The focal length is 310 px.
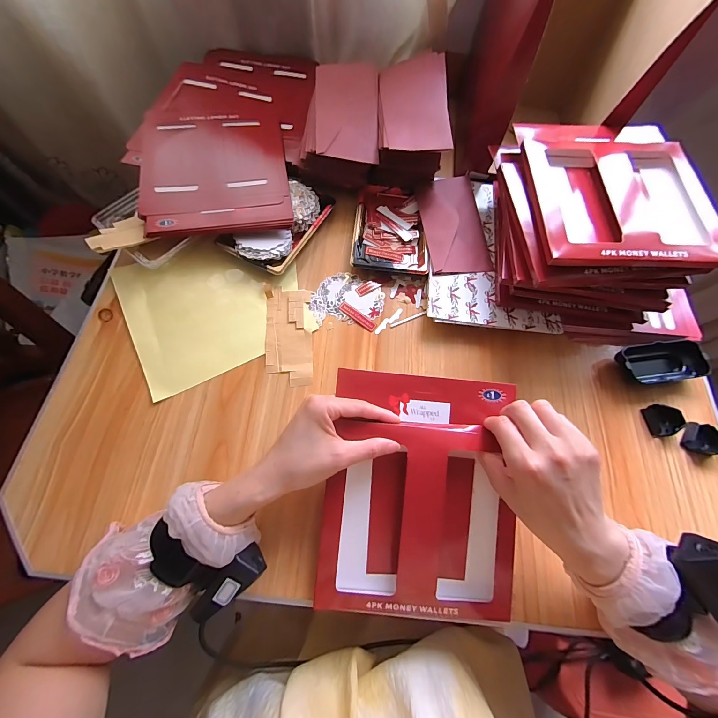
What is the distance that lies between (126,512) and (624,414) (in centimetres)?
60.8

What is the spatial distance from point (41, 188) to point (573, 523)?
1399 mm

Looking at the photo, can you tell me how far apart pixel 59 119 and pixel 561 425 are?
1.17 metres

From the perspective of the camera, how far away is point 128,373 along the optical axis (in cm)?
39.3

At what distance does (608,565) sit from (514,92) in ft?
1.76

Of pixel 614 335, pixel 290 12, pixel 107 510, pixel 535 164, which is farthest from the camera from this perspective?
pixel 290 12

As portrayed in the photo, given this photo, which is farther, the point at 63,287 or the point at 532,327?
the point at 63,287

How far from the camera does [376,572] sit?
1.048ft

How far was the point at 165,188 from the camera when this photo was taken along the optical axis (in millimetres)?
444

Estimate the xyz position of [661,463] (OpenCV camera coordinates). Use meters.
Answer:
(0.373, 0.128, 0.382)

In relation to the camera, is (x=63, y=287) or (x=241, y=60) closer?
(x=241, y=60)

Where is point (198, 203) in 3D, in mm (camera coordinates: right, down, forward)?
(-228, -221, 440)

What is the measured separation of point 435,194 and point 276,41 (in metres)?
0.43

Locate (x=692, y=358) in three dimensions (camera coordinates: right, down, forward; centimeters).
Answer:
(44.9, -0.1, 41.8)

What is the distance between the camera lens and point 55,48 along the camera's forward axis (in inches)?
21.39

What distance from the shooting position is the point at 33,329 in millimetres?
570

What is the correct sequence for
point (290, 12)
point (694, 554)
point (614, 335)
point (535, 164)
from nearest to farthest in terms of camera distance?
1. point (694, 554)
2. point (535, 164)
3. point (614, 335)
4. point (290, 12)

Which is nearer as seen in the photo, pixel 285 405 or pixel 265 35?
pixel 285 405

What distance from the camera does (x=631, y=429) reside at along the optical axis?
15.63 inches

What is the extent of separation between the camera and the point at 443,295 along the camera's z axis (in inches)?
16.84

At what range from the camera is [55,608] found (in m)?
0.26

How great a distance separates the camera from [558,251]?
32.7 centimetres

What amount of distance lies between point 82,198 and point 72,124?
0.25m
